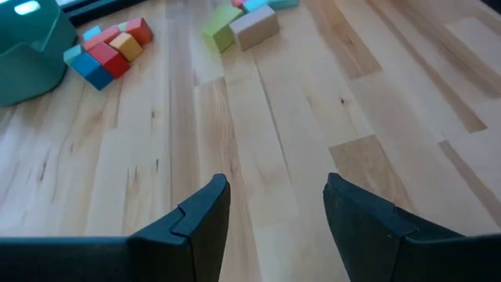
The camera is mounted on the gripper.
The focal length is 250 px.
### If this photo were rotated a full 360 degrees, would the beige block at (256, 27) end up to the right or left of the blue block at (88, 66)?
right

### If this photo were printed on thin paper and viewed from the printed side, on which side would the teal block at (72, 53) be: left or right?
left

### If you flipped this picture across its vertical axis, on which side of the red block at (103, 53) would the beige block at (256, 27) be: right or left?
left

